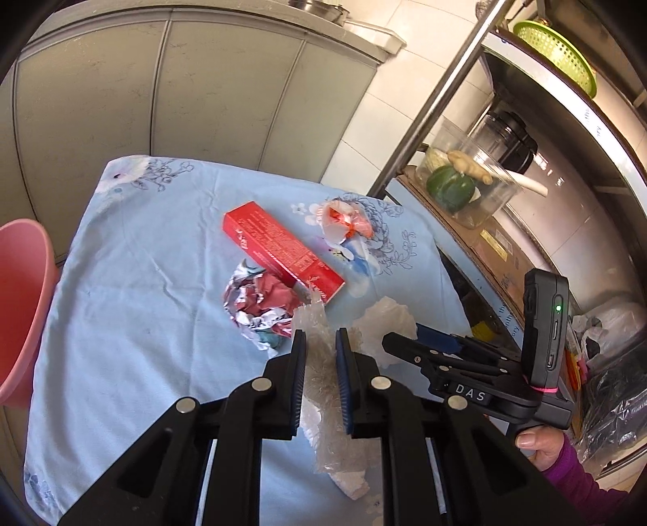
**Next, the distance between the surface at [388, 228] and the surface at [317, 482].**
34.8 cm.

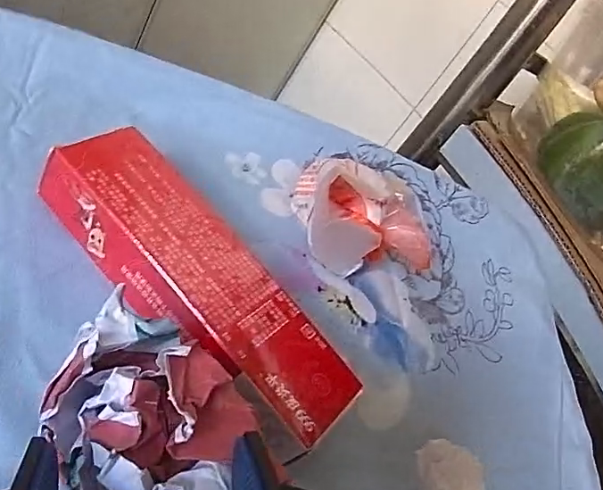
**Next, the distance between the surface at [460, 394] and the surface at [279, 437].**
13.3 cm.

